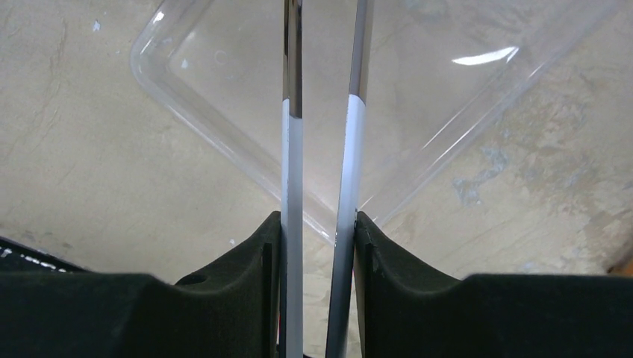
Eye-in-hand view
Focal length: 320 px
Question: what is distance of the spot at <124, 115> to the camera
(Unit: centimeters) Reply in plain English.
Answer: From where the picture was taken, the spot at <124, 115> is about 27.2 cm away.

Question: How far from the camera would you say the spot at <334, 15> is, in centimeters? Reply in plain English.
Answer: Relative to the camera, the spot at <334, 15> sits at a depth of 25.0 cm.

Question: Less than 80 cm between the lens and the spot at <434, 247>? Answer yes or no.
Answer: yes

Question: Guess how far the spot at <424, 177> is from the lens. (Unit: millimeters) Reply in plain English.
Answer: The camera sees the spot at <424, 177> at a depth of 295 mm.

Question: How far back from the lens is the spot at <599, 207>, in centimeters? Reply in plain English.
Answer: The distance between the lens and the spot at <599, 207> is 30.7 cm.

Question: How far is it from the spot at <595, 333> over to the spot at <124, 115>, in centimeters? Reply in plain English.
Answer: The spot at <595, 333> and the spot at <124, 115> sit about 31.9 cm from each other.

